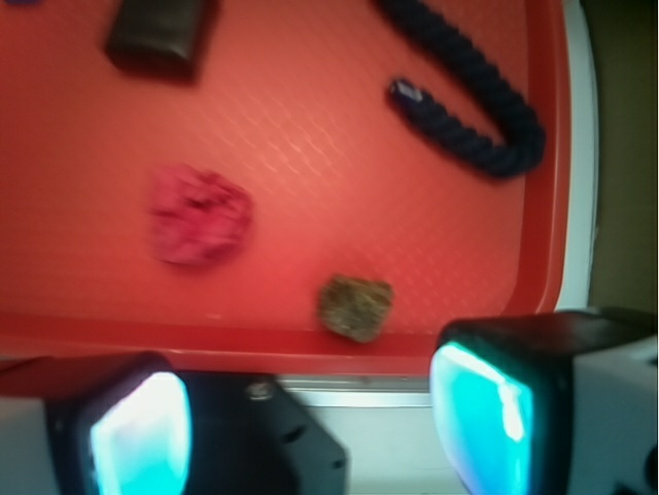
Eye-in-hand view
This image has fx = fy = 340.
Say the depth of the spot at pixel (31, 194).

163 millimeters

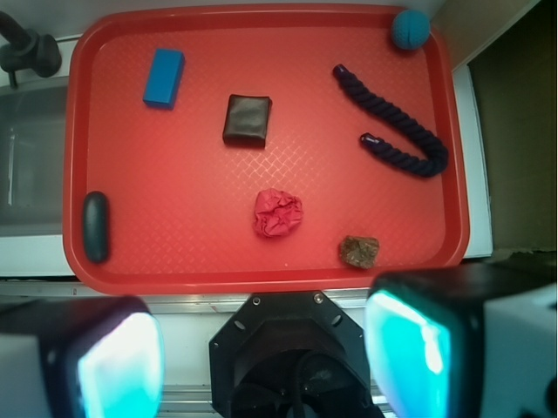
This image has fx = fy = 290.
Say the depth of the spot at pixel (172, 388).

281 millimeters

